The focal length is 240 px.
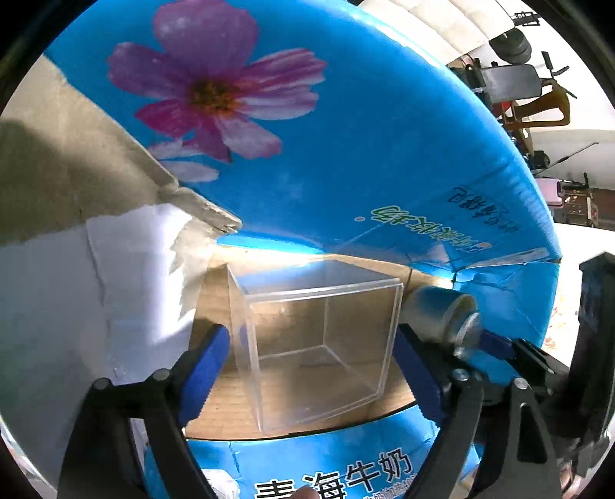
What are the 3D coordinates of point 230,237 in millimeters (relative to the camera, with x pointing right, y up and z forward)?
(-43, 13, 125)

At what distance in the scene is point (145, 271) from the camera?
0.277 feet

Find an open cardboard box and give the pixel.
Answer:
(345,161)

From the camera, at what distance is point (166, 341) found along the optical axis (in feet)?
0.354

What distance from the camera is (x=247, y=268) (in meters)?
0.129

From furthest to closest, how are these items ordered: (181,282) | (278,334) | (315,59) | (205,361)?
(278,334) → (181,282) → (205,361) → (315,59)

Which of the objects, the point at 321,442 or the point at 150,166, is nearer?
the point at 150,166

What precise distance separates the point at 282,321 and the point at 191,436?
12.8 centimetres

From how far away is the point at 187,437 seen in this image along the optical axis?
13.1 centimetres

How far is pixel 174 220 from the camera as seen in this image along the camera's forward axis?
91 mm

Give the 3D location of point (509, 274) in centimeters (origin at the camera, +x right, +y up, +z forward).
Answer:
(19.6, -1.4, 16.6)

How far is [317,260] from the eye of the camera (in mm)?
150

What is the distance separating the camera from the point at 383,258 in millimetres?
166

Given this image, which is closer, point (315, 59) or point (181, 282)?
point (315, 59)

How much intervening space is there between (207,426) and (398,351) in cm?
15.2

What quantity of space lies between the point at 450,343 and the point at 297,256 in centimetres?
12.0

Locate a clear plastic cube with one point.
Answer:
[319,345]

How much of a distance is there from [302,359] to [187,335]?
0.261 feet

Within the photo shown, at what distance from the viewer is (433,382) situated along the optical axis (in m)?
0.069
